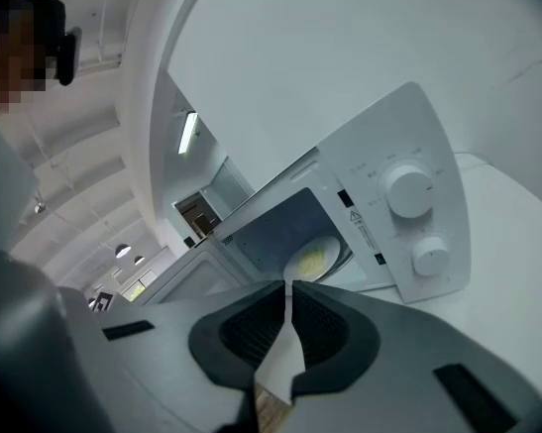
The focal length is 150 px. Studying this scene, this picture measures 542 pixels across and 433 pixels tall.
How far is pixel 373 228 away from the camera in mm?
125

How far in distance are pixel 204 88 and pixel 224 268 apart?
0.860m

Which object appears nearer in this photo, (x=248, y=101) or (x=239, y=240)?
(x=239, y=240)

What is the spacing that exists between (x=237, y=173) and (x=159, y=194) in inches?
76.03

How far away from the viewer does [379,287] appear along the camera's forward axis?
0.213 meters

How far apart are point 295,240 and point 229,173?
12.555 ft

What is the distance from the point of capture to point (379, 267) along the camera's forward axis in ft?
0.583

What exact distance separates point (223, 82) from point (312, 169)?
2.408 ft

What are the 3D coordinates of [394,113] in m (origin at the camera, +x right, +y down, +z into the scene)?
(0.084, -0.072, 0.070)

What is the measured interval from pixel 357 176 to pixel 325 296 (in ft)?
0.312

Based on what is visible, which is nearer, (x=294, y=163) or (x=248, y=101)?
(x=294, y=163)

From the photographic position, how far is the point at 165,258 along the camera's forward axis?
4803 millimetres

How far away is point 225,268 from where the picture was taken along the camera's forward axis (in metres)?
0.369

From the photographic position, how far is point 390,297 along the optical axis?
0.184 m

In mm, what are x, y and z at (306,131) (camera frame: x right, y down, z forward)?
(125, -310, 487)

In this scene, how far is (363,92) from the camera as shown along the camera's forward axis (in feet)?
1.039

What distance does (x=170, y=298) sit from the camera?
0.904 ft

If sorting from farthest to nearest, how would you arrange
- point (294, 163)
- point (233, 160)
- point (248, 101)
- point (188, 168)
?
point (188, 168)
point (233, 160)
point (248, 101)
point (294, 163)

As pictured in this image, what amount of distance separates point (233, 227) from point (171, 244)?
5335mm

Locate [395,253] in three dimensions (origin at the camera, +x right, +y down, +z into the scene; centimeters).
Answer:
(12.8, 4.0, 12.3)

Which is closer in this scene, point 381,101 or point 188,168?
point 381,101

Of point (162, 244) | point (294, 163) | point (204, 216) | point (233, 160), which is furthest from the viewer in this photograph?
point (162, 244)

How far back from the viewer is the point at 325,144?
4.32 inches
